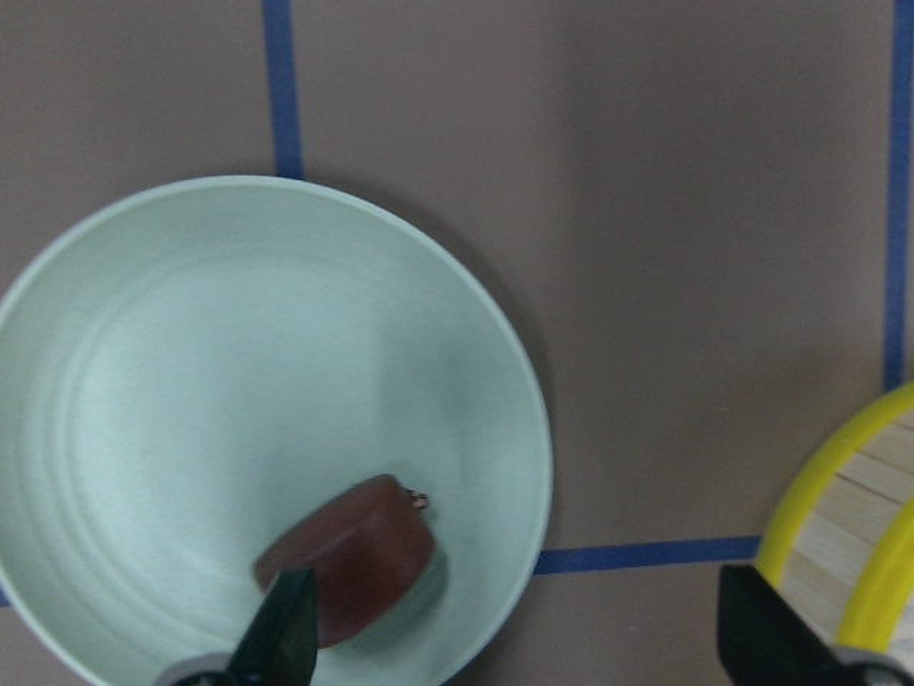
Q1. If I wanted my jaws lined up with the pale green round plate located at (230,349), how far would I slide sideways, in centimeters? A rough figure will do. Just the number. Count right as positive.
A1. -10

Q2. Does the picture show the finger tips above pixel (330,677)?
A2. yes

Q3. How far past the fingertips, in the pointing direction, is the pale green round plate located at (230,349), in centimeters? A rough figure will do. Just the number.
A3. 9

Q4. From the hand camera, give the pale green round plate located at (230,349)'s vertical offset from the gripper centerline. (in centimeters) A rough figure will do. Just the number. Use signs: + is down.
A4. -5

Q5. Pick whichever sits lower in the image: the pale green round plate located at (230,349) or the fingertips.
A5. the fingertips

